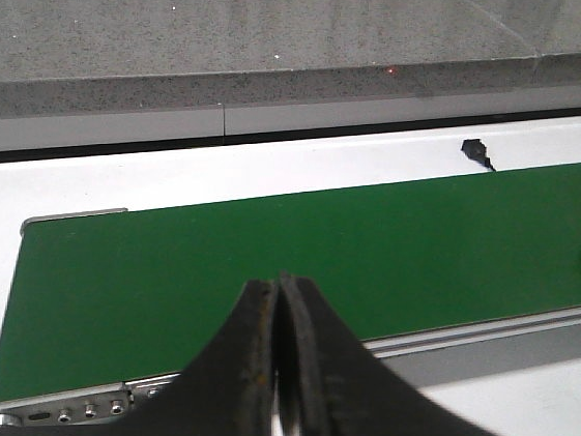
Prompt: Not the pixel distance, the real one: how far is the spot at (490, 107) from the spot at (63, 22)?
Response: The distance is about 54.4 cm.

Prompt: Which one is less deep in the scene, the spot at (39, 408) or the spot at (31, 69)?
Response: The nearer one is the spot at (39, 408).

Prompt: Give the depth of the spot at (63, 22) relative to the camera.
Response: Close to 60.5 cm.

Prompt: How far is the spot at (57, 376) from me, looking through this camera?
Response: Close to 30.0 cm.

Prompt: What's the camera depth reading for the spot at (145, 362)?
Response: Its depth is about 31.1 cm.

Prompt: How far off is the spot at (108, 327) from whoever took this picture?
Response: It's 32.7 cm away.

